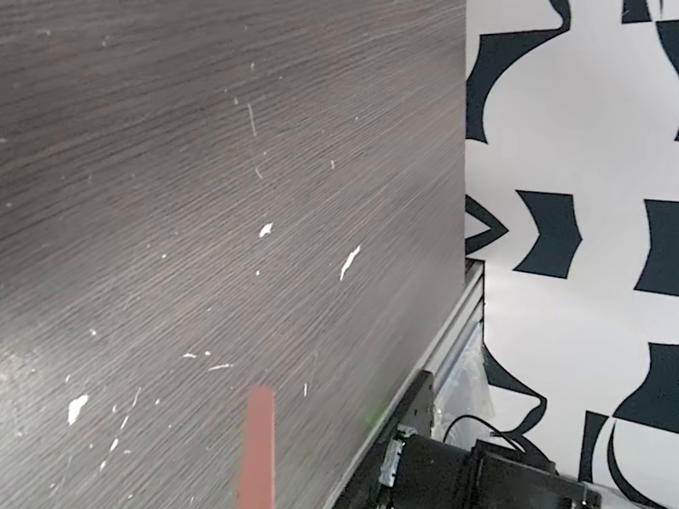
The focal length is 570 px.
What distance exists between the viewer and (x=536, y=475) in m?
0.442

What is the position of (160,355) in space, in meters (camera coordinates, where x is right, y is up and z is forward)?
(-0.079, -0.041, 0.243)

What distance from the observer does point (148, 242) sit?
22.8 cm

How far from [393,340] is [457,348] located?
0.191 meters

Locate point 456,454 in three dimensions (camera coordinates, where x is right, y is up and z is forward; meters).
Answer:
(0.088, -0.147, 0.478)

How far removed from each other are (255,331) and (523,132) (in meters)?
0.469

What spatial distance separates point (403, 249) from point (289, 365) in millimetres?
187

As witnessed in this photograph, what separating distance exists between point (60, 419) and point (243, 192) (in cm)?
13.4

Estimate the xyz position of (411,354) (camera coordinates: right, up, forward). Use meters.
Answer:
(0.062, -0.086, 0.553)

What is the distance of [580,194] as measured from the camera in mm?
675

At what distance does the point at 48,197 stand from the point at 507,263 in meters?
0.632

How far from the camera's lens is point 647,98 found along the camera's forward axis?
2.016 ft

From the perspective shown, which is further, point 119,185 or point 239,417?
point 239,417

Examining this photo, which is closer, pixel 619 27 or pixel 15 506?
pixel 15 506

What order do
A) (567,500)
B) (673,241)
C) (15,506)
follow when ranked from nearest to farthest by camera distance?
(15,506) < (567,500) < (673,241)

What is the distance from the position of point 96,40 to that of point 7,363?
0.360 feet

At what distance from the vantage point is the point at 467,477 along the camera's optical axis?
0.467 m

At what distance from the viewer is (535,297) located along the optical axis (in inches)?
29.16

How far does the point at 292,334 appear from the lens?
1.141ft

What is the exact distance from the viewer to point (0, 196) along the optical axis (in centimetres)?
16.6

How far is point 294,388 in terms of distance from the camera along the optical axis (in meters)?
0.358

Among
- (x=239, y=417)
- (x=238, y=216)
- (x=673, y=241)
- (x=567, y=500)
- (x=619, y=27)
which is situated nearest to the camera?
(x=238, y=216)

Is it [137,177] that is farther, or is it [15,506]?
[137,177]
